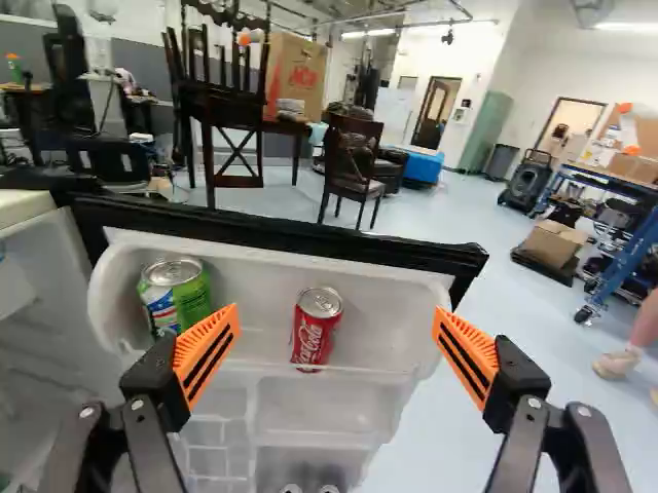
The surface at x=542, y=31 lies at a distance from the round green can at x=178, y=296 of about 278.6 in.
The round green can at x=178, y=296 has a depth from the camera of 9.5 in.
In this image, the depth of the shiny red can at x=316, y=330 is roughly 10.6 in.
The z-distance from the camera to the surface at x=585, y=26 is 155.3 in.
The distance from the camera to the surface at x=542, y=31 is 171.6 in.
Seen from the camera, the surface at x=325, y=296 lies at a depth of 11.5 in.
